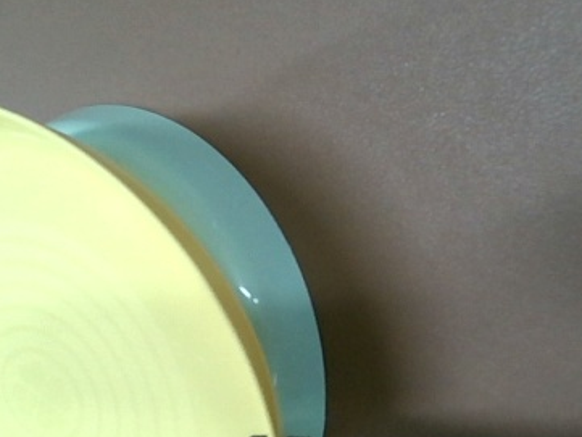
**Which is nearer to us in this shot, the spot at pixel (x=495, y=15) or the spot at pixel (x=228, y=158)?**
the spot at pixel (x=495, y=15)

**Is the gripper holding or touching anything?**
Nothing that can be seen

**The yellow plate at (x=15, y=360) — depth? A rough figure will do.**
8 in

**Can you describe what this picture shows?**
A yellow round dish with faint concentric rings overlaps a glossy blue-green one on a plain brown surface, with both cut off by the edge of the photo.

**Give the 3D distance separating the yellow plate at (x=15, y=360) and the spot at pixel (x=65, y=334). A rough figure will do.**
1 in

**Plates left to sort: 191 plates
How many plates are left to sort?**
There are 191 plates left to sort.

**Relative to the camera, is the green plate at (x=250, y=249) farther off than the spot at pixel (x=581, y=41)?**
yes

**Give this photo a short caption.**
Two round dishes on a brown surface

